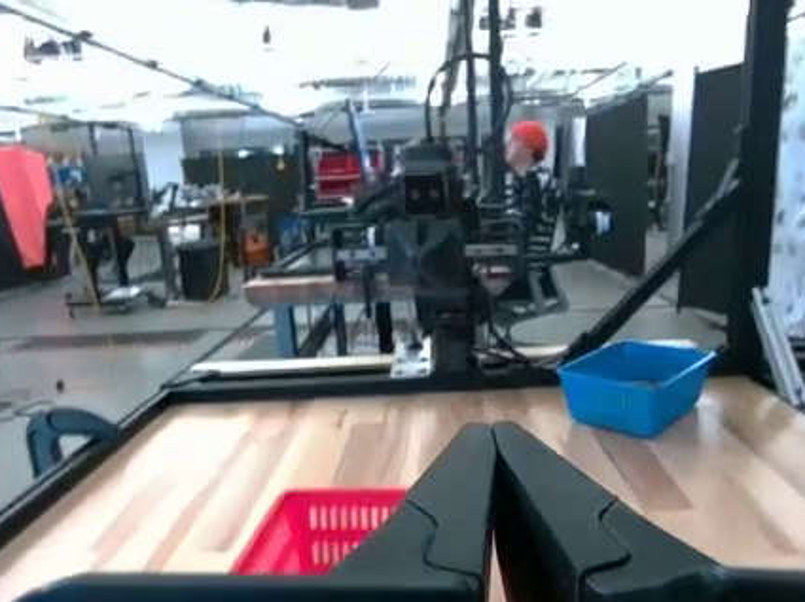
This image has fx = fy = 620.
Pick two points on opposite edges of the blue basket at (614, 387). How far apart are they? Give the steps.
True span ≈ 14.8 cm
Opposite edges: (562, 380), (697, 395)
Span in the image = √((697 - 562)² + (395 - 380)²) = 136 px
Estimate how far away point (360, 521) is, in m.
0.414
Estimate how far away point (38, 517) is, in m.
0.515
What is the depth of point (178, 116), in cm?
461.9
